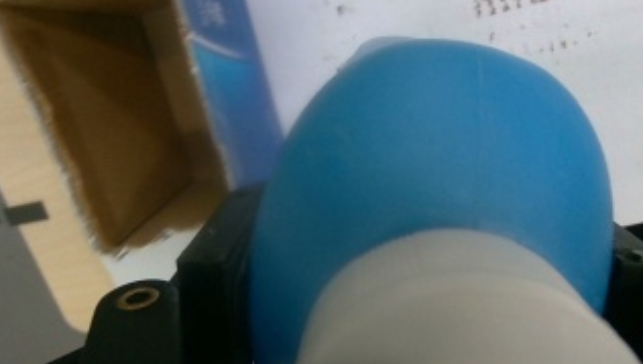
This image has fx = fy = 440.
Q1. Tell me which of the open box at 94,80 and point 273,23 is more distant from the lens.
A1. Point 273,23 is further away.

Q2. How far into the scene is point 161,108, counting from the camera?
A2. Depth: 398 millimeters.

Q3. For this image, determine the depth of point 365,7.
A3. Estimated at 376 millimeters.

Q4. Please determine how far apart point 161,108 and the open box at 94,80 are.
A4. ~88 millimeters

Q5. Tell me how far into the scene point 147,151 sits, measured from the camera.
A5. I'd say 360 millimeters.

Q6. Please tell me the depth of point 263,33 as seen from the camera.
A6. About 391 millimeters from the camera.

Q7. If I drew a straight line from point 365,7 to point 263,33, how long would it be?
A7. 91 millimeters or so.

